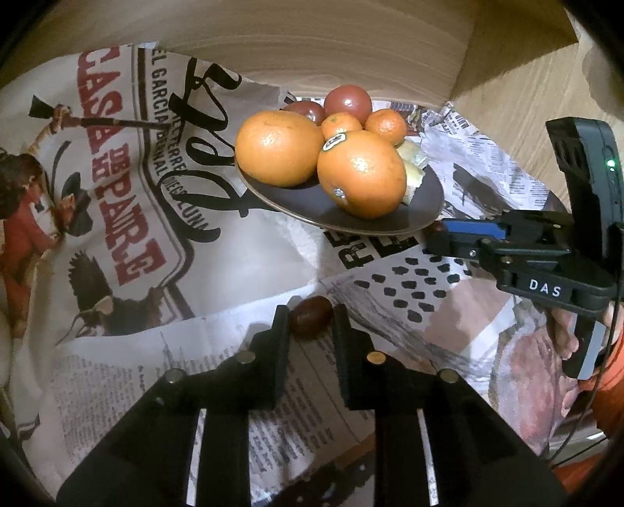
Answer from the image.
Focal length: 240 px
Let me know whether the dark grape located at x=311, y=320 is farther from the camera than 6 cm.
yes
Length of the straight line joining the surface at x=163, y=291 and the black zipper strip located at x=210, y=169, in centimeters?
not in the image
